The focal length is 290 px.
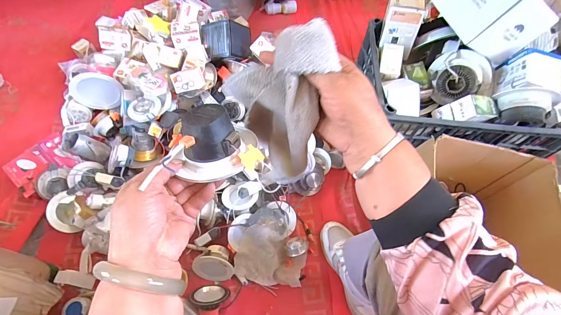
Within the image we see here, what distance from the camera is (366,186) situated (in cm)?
29.5

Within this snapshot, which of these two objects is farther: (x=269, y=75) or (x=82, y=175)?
(x=82, y=175)

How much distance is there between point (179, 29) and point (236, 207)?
605 millimetres

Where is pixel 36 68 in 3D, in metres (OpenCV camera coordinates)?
(-0.872, -0.317, 1.054)

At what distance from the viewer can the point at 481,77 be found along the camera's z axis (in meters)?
0.690

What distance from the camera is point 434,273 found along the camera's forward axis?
0.260 metres

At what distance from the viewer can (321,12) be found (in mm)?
1293

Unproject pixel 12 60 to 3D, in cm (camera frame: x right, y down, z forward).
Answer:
(-95.3, -34.4, 105.0)

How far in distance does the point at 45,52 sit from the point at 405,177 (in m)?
1.324

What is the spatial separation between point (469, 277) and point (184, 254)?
69.3cm

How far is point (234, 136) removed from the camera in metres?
0.294

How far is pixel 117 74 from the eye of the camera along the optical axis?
872mm

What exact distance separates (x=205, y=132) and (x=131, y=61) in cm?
79.1

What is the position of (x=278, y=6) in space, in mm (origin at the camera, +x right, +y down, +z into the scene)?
(-9, -641, 1240)

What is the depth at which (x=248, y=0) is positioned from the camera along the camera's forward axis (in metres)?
1.207

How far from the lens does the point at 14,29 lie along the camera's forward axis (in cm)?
110.5

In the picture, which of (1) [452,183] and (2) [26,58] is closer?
(1) [452,183]

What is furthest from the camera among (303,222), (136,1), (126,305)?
(136,1)

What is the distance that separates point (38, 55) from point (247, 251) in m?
1.052

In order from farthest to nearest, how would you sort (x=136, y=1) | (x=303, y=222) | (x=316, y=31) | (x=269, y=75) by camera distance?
(x=136, y=1), (x=303, y=222), (x=269, y=75), (x=316, y=31)

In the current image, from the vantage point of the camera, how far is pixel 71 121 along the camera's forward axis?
88.0 centimetres

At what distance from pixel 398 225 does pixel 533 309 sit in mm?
116

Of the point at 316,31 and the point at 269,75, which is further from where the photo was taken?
the point at 269,75
